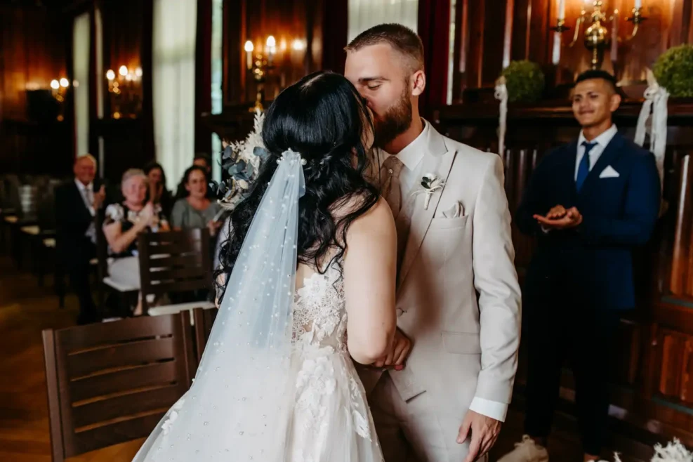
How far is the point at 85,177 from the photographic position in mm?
6449

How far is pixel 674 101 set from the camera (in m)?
2.94

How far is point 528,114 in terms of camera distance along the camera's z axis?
11.7 feet

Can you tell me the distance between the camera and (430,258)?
1643 mm

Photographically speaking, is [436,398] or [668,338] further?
[668,338]

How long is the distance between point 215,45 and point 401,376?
7.08 m

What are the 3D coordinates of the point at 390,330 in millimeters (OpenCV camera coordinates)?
(91, 205, 1321)

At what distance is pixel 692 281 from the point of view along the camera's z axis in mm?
3070

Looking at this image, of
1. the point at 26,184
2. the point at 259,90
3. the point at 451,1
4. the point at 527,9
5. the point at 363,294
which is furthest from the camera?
the point at 26,184

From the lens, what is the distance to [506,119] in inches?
145

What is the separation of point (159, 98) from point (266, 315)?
336 inches

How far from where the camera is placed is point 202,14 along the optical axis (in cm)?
783

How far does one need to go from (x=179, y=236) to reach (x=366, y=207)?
2.86 m

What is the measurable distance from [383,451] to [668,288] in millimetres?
2075

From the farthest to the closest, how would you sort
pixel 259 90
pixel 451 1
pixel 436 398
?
pixel 259 90
pixel 451 1
pixel 436 398

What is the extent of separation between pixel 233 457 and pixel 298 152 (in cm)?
66

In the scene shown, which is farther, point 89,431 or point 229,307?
point 89,431

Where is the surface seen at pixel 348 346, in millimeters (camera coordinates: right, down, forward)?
(4, 245, 1354)

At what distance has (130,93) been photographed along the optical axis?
10.3 meters

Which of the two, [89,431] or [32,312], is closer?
[89,431]

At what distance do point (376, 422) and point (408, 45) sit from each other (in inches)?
40.0

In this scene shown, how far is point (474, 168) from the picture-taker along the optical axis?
1652mm

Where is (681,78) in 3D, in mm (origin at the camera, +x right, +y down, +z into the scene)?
(1502, -682, 2865)
